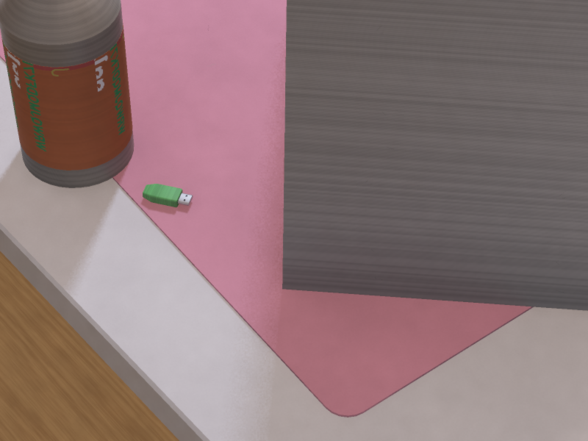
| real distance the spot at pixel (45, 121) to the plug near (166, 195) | 8.3 centimetres. |
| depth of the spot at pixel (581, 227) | 73.9 centimetres. |
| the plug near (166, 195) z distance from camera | 83.6 centimetres. |
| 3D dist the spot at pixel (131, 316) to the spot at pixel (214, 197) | 10.1 centimetres. |
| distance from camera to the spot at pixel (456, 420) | 73.7 centimetres. |
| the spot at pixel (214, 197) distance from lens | 84.4 centimetres. |
